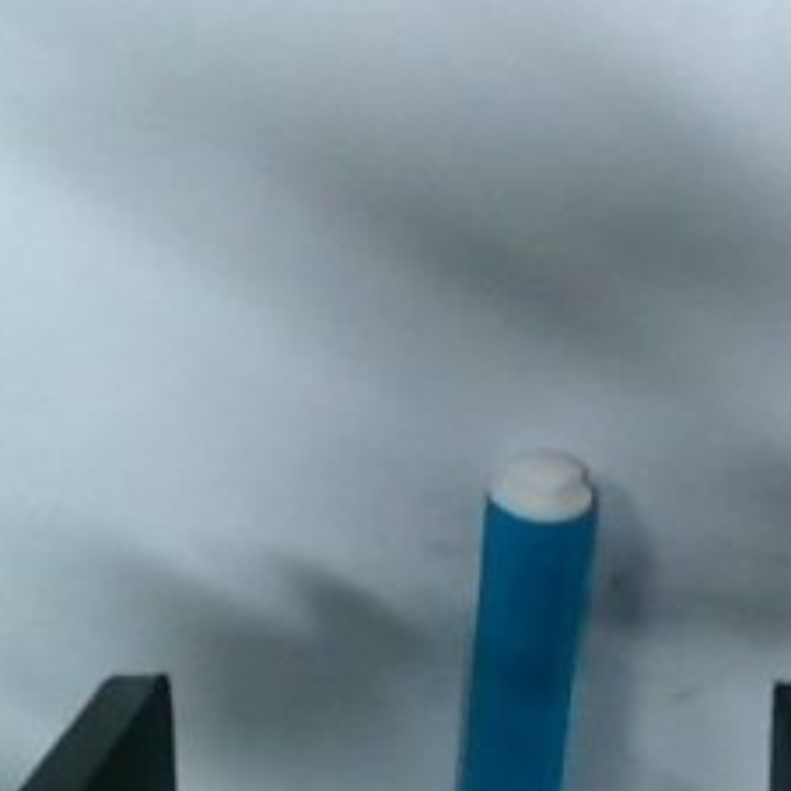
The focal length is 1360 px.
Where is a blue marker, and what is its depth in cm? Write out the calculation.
Location: (537, 551)
Opposite edges: (459, 765), (560, 776)
Size in the image = √((560 − 459)² + (776 − 765)²) = 102 px
True size ≈ 1.6 cm
Depth = focal length × true size / size in the image = 1360 × 1.6 / 102 = 21.3 cm
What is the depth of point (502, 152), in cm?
19.8
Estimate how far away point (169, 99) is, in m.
0.200
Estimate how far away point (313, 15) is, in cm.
19.7
